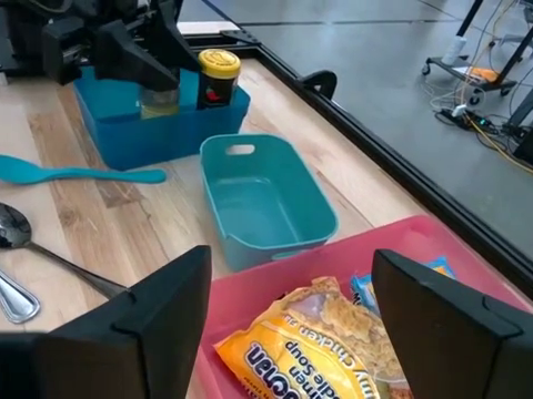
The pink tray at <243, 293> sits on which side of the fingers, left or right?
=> Left.
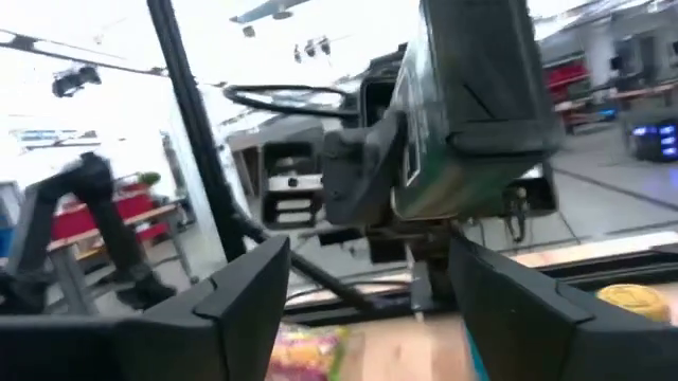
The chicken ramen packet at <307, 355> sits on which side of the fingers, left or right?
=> Left.
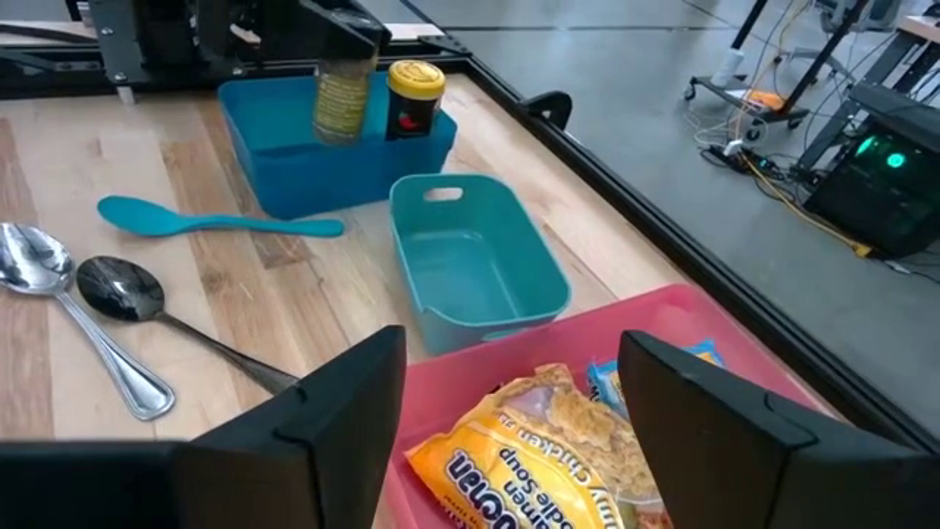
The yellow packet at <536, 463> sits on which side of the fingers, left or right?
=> Right.
